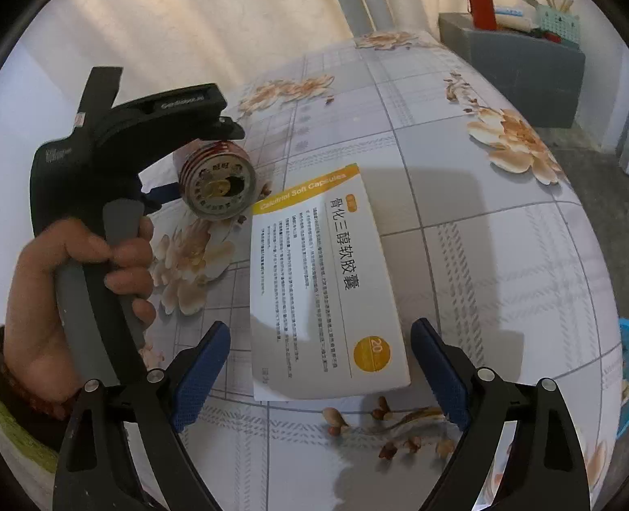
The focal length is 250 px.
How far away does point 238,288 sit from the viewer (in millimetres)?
139

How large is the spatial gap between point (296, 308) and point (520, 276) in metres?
0.098

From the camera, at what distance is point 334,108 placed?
7.43 inches

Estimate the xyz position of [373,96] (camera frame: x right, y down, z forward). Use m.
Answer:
(0.049, -0.136, 0.177)

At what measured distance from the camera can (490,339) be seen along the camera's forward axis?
0.243 ft

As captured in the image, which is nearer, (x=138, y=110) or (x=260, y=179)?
(x=138, y=110)

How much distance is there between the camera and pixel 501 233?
0.089 metres

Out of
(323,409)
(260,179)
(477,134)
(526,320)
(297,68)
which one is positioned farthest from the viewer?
(297,68)

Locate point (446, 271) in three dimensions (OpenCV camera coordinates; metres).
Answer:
(0.056, 0.007, 0.095)

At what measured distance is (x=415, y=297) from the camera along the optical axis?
0.097 metres

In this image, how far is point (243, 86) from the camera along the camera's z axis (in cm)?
34.1

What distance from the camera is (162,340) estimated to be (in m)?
0.147

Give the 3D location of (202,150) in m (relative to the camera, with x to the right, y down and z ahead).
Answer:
(-0.073, -0.068, 0.140)

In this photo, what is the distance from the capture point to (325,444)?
3.25 inches

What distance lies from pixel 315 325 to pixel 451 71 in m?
0.244

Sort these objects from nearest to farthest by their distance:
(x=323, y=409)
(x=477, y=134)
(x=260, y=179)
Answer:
(x=323, y=409) < (x=477, y=134) < (x=260, y=179)

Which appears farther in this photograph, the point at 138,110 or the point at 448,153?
the point at 448,153

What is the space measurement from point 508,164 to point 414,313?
100 millimetres

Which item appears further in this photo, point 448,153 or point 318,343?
point 448,153

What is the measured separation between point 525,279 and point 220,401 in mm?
159

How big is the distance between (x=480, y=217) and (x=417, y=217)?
0.032 metres

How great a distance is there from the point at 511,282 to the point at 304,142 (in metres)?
0.167

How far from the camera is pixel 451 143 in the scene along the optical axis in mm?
122
